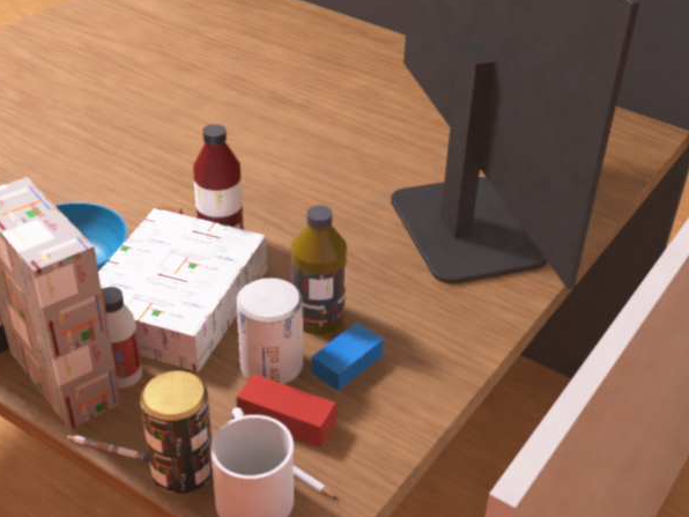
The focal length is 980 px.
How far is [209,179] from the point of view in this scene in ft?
4.152

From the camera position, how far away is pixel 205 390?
983mm

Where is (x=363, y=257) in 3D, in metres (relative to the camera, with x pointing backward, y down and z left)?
(-1.347, -0.002, -0.026)

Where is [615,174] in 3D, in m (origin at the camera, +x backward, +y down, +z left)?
(-1.526, -0.132, -0.424)

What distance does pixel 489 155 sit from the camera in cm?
127.1

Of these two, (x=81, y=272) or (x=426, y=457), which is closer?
(x=81, y=272)

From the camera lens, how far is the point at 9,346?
117.7 centimetres

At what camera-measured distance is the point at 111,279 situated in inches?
47.48

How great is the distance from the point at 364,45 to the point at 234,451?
102.5cm

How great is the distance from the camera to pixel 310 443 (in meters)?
1.086

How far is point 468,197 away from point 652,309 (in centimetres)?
51.9

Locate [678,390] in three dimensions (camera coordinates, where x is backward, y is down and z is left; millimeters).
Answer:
(-1271, 172, -437)

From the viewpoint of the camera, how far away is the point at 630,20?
2.990 feet

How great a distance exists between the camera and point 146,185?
1466mm

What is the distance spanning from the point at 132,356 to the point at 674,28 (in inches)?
39.58

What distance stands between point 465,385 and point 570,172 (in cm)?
28.2

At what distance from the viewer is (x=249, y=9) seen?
194.5cm

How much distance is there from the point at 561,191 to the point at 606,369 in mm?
364

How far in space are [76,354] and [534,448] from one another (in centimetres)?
53.9
